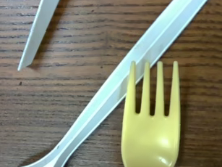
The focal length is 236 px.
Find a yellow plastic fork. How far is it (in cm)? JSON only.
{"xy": [149, 141], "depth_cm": 9.8}
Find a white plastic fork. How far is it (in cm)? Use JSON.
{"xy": [99, 104], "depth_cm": 10.6}
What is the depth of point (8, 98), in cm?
11.0
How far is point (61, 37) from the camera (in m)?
0.101
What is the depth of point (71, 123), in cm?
11.1
